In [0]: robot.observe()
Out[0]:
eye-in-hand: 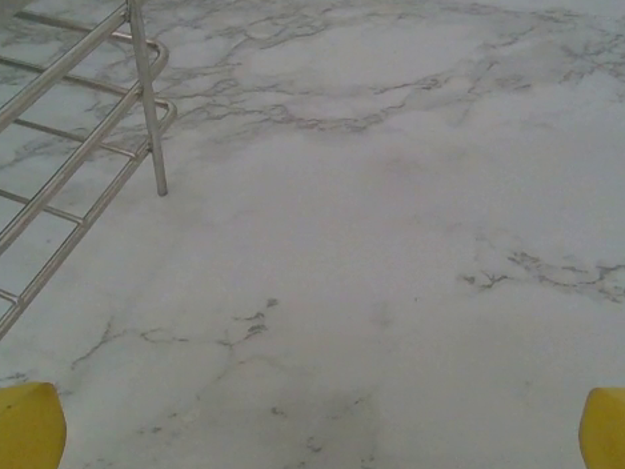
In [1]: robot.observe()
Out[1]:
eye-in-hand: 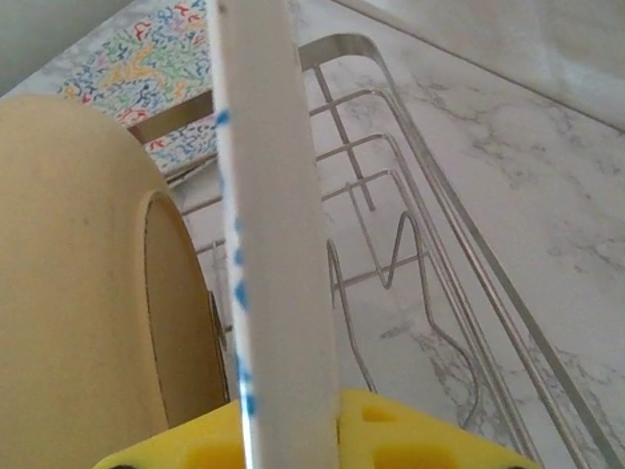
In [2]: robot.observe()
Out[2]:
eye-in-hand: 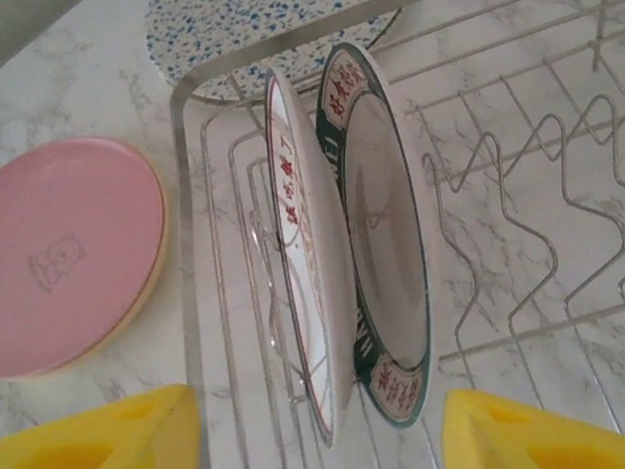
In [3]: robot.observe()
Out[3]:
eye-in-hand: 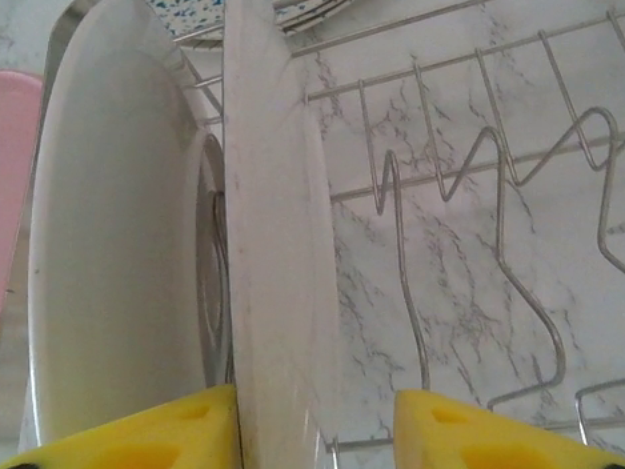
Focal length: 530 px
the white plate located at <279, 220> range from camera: 9.9 cm.
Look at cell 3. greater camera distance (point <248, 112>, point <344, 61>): Point <344, 61>.
